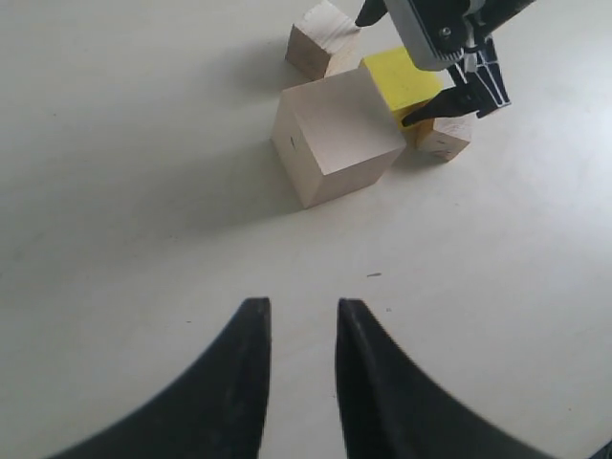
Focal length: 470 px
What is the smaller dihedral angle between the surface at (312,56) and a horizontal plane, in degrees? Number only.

90

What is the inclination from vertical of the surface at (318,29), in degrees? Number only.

89

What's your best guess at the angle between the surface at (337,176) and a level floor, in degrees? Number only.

89

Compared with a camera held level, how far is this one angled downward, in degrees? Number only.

69

